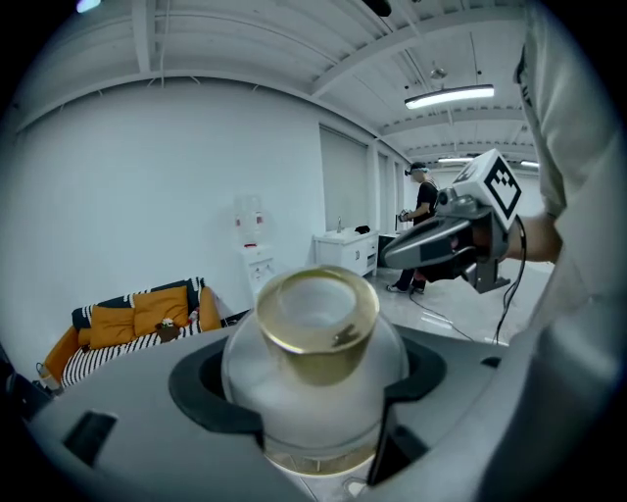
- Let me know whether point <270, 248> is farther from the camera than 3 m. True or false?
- False
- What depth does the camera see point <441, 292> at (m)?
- 1.77 m
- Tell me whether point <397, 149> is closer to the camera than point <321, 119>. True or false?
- False
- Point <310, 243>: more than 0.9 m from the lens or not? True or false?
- True
